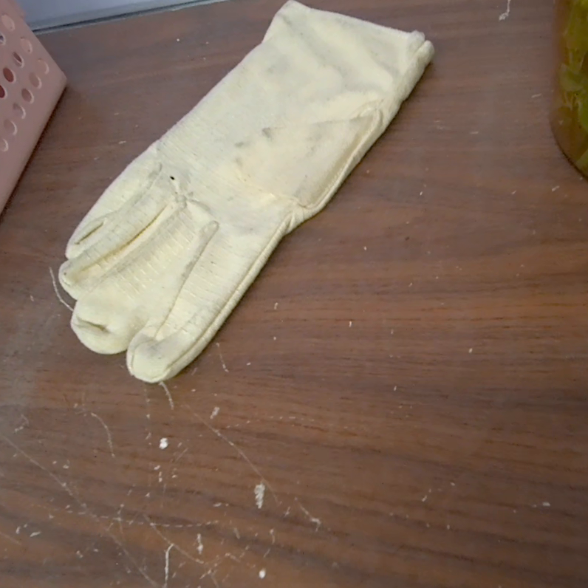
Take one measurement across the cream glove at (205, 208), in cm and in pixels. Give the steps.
Actual size: about 25.7 cm
Edge pixels: (89, 347), (363, 21)
Size in pixels = sqrt((363 - 89)^2 + (347 - 21)^2) = 426 px
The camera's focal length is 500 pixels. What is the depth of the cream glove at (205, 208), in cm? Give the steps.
Distance = focal length * actual size / size in pixels = 500 * 25.7 / 426 = 30.2 cm
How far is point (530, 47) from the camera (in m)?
0.296
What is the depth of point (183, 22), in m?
0.410
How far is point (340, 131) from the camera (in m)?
0.283
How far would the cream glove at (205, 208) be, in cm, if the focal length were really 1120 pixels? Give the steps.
Distance = focal length * actual size / size in pixels = 1120 * 25.7 / 426 = 67.6 cm
